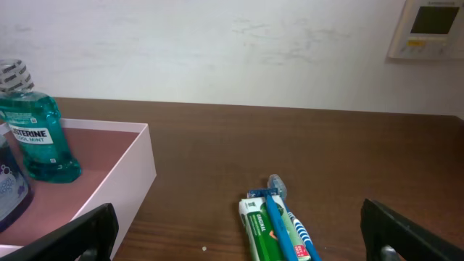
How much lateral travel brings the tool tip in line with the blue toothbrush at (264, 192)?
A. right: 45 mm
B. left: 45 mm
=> A. right: 45 mm
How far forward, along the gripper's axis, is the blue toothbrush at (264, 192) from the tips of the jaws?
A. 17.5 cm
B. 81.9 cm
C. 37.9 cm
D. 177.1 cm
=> A. 17.5 cm
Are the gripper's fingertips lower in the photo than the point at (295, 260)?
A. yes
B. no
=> B. no
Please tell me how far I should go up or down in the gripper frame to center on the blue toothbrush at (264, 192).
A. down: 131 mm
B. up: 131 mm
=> A. down: 131 mm
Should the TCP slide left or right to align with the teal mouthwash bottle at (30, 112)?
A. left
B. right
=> A. left
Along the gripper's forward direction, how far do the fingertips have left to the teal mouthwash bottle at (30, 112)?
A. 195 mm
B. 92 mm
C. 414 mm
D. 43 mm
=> A. 195 mm
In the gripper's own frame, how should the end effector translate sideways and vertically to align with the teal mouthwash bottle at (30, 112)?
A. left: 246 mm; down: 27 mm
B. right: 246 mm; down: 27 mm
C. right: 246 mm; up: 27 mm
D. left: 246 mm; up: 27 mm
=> A. left: 246 mm; down: 27 mm
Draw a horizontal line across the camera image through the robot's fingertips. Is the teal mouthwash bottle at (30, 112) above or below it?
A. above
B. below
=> A. above
